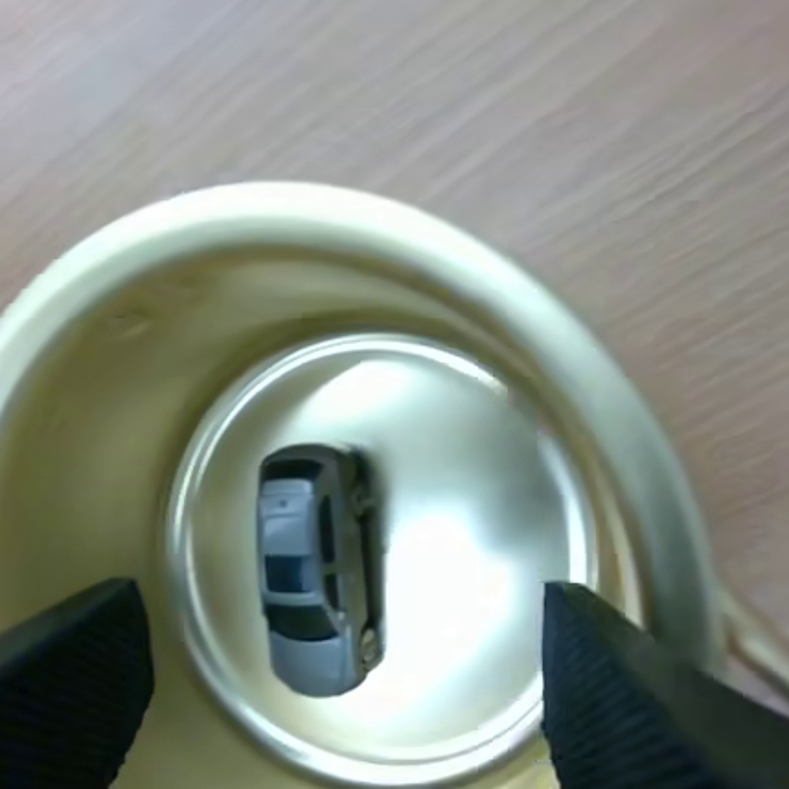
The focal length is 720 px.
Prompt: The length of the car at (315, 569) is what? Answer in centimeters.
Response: 6

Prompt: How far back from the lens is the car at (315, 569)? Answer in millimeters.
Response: 169

